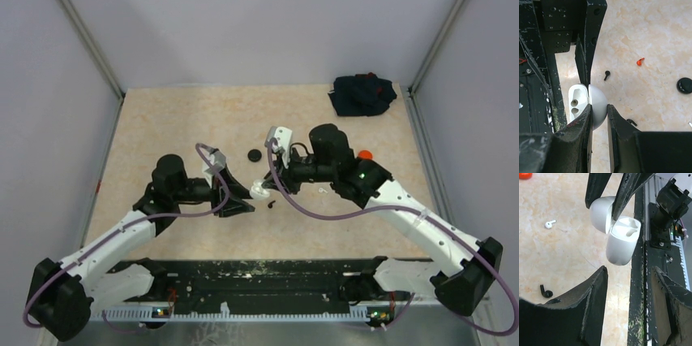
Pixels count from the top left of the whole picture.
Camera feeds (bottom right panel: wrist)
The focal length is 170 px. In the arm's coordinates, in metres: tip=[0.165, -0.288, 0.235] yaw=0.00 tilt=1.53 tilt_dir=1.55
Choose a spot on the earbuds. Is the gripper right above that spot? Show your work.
Earbuds: at (549, 224)
Spot straight below the gripper: (598, 326)
Offset right in the picture ≈ -0.148 m
Offset up in the picture ≈ 0.216 m
Picture right, in the arm's axes = (cos(yaw), sin(yaw)) = (cos(0.00), sin(0.00)) = (1.000, 0.000)
Picture up, in the arm's axes = (-sin(yaw), cos(yaw)) = (0.000, 1.000)
Move = offset right × picture right + offset up × picture up = -0.148 × (1.000, 0.000) + 0.216 × (0.000, 1.000) = (-0.148, 0.216) m
Goal = tip + move = (0.165, -0.288) + (-0.148, 0.216) = (0.017, -0.072) m
Distance to move = √((-0.148)² + 0.216²) = 0.262 m
Lined up (within 0.02 m)? 0.262 ≥ 0.02, so no
